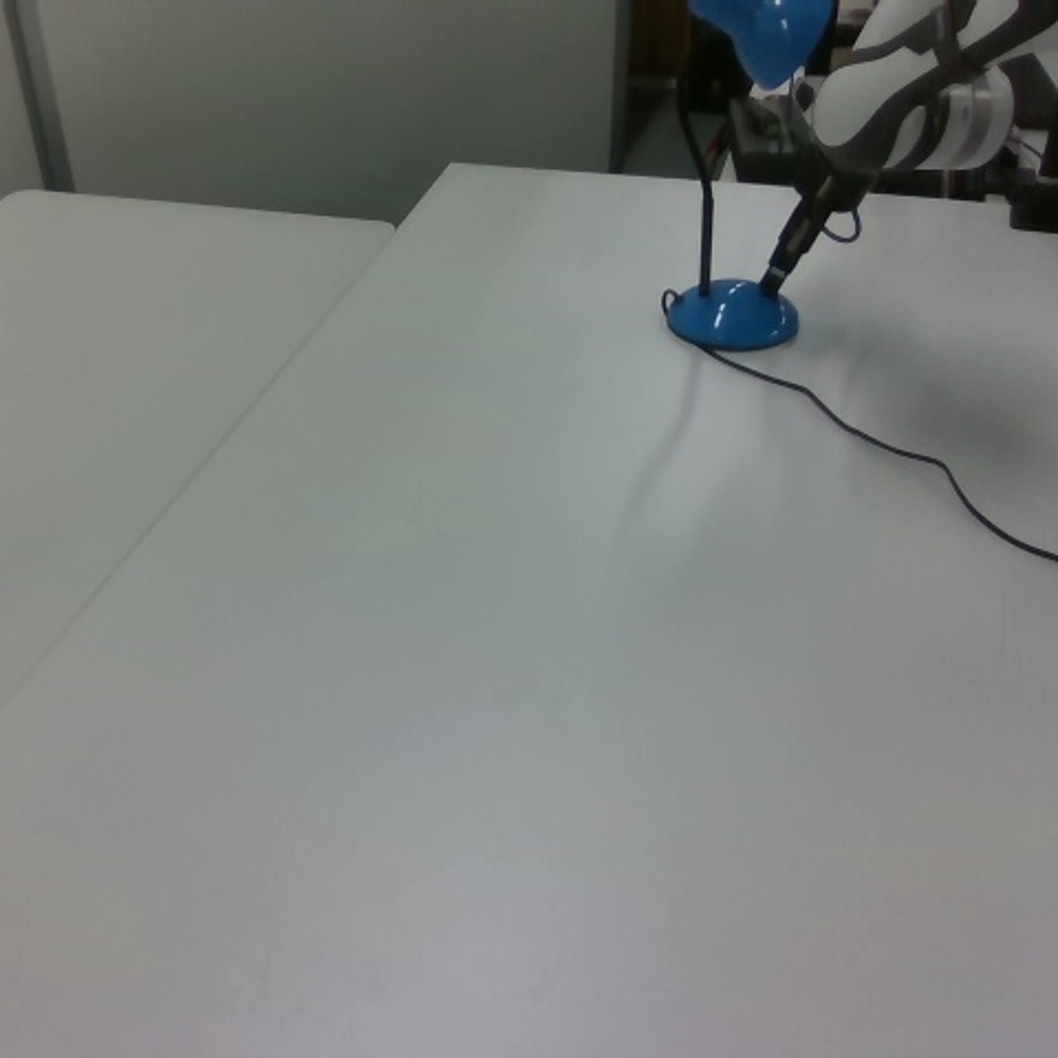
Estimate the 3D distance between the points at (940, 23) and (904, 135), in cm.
9.8
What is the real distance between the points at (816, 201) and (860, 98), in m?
0.21
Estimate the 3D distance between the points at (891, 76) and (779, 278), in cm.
34.7
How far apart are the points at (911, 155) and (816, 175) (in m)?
0.17
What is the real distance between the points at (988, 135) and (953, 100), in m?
0.05
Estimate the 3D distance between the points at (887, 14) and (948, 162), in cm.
14.8
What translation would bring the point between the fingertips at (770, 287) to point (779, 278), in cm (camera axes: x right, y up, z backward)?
0.1, 0.4, 2.8
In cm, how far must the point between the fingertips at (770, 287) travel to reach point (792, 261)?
9.5
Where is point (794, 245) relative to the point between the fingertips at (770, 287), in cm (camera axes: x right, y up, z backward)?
-0.7, 2.4, 10.5
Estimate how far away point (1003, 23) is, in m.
1.02
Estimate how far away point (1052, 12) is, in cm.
99.6
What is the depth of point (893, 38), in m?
1.21
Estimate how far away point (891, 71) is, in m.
1.11
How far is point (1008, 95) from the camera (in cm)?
116.8
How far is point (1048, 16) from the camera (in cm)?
99.8
